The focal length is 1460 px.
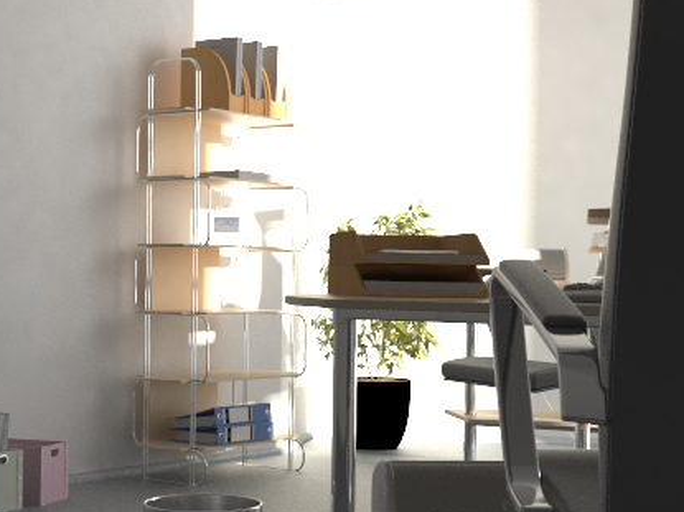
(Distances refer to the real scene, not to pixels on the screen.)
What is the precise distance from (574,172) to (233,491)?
261 centimetres

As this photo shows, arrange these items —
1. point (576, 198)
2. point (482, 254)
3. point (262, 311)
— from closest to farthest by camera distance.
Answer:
point (482, 254)
point (262, 311)
point (576, 198)

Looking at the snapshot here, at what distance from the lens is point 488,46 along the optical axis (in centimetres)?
700

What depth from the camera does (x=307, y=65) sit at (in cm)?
683

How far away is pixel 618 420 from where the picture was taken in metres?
1.40

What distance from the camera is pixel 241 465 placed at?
19.4ft

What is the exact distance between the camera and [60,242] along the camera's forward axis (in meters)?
5.29

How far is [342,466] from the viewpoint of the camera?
2.50m

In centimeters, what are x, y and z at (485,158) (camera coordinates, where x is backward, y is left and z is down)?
(-700, -68, -46)

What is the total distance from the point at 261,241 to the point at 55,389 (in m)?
1.29

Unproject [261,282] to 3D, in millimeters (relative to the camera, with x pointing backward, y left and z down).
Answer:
(-6216, 344, 113)

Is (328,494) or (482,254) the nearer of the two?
(482,254)

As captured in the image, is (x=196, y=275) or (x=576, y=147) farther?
(x=576, y=147)

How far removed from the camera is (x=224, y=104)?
549 centimetres

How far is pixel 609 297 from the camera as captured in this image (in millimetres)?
1422

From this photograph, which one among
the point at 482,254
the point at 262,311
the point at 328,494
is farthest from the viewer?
the point at 262,311

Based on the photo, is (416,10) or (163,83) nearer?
(163,83)

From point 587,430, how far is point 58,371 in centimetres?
213

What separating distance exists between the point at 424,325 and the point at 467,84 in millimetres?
1170

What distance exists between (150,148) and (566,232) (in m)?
2.30

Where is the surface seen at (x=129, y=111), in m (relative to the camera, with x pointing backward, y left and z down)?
(-5.58, 0.81, -0.55)

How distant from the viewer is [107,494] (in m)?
5.04

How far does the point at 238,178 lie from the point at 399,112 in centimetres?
173
